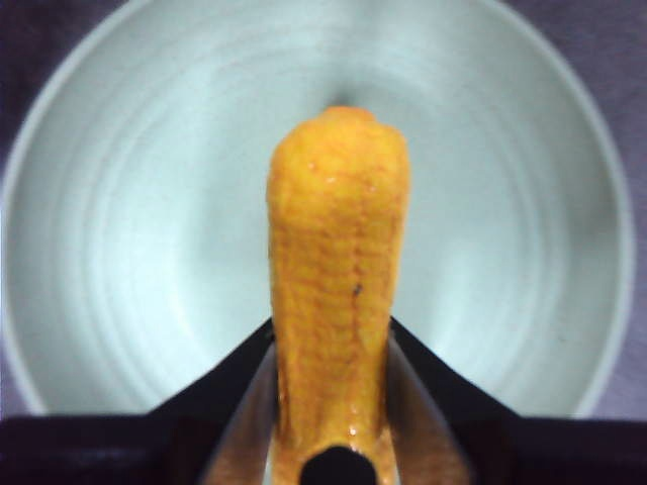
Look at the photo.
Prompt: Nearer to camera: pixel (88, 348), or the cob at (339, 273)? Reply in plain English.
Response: The cob at (339, 273) is nearer the lens.

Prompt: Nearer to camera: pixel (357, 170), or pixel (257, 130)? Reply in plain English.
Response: Pixel (357, 170) is nearer the lens.

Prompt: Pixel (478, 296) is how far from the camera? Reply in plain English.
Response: Around 175 millimeters.

